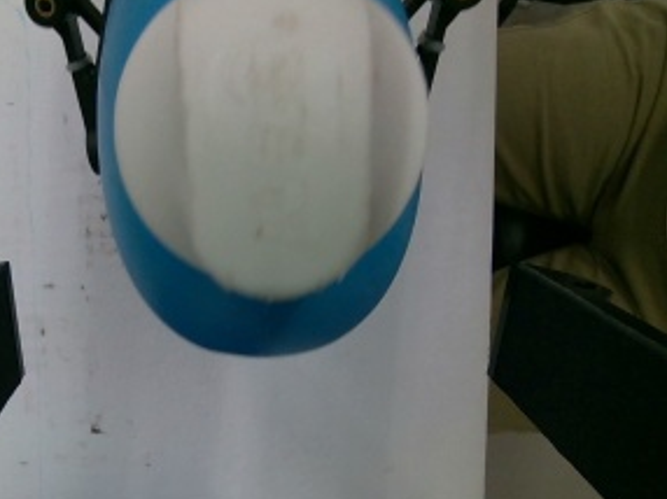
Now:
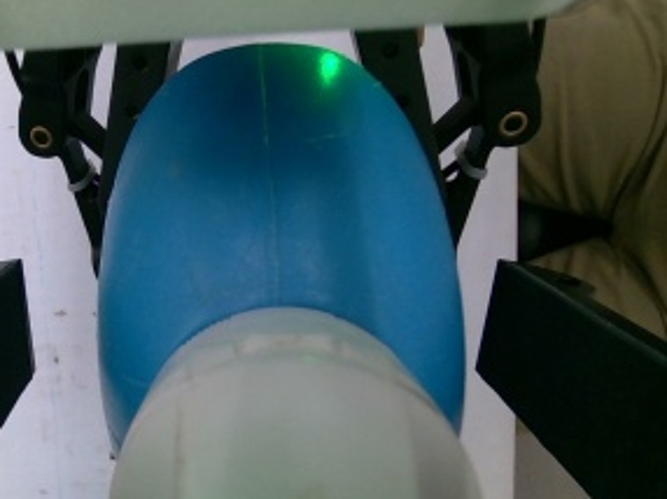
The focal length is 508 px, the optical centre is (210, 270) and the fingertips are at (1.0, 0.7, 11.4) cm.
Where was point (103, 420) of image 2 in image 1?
[85, 394]
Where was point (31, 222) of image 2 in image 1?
[25, 196]
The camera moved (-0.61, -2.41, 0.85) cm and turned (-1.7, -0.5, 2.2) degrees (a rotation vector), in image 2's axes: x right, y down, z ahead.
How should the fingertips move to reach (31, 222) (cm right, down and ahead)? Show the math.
Match in image 1: (25, 196)
Lens distortion: small
Corrected for the turn = (25, 196) rotated by (1.7, 0.5, -2.2) degrees = (26, 188)
Disparity in y = 188 - 222 = -34 px
Pixels from centre = 188 - 270 = -82 px
Depth = (focal length × move down - pixels from centre × move ahead) / disparity = (508 × (-2.41) - (-82) × 0.85) / (-34) = (-1224.28 - (-69.7)) / (-34) = -1154.58 / (-34) = 34.0 cm
Right of the camera = (x - centre x) × depth / focal length = (31 - 210) × 34.0 / 508 = -12.0 cm
Down from the camera = (y - centre y) × depth / focal length = (222 - 270) × 34.0 / 508 = -3.2 cm
Offset = (right, down, depth) - fingertips = (-12.0, -3.2, 34.0) - (1.0, 0.7, 11.4) = (-13.0, -3.9, 22.6) cm
Between the fingers? no
